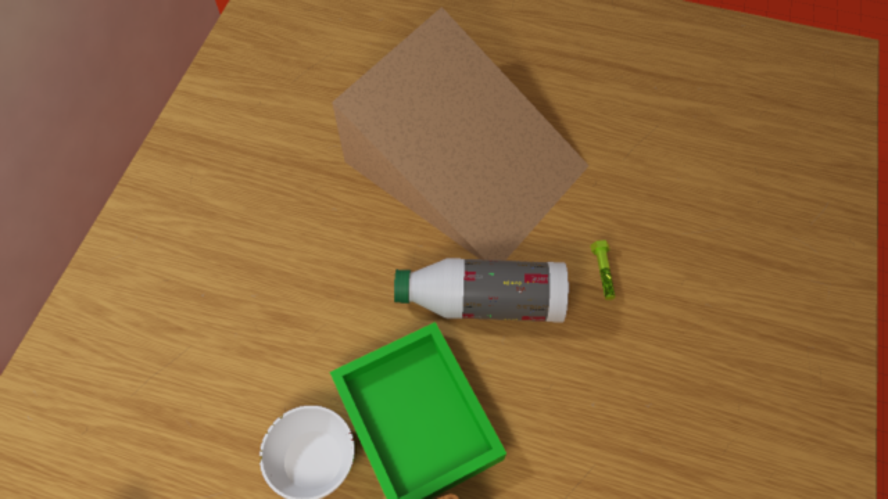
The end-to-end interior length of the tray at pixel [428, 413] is 4.3 inches.
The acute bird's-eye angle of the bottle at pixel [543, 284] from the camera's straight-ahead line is 88°.
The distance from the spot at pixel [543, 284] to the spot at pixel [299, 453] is 9.7 inches.
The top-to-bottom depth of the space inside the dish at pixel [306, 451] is 1.2 inches.
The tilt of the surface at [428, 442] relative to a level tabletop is 0°.
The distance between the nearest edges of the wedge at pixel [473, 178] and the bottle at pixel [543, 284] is 0.6 inches.
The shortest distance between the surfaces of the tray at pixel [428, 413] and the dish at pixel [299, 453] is 0.2 inches.
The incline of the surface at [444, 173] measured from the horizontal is 26°.
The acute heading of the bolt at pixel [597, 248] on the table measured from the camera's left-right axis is 86°.
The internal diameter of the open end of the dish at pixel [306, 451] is 2.7 inches.
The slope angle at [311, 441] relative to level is 0°.
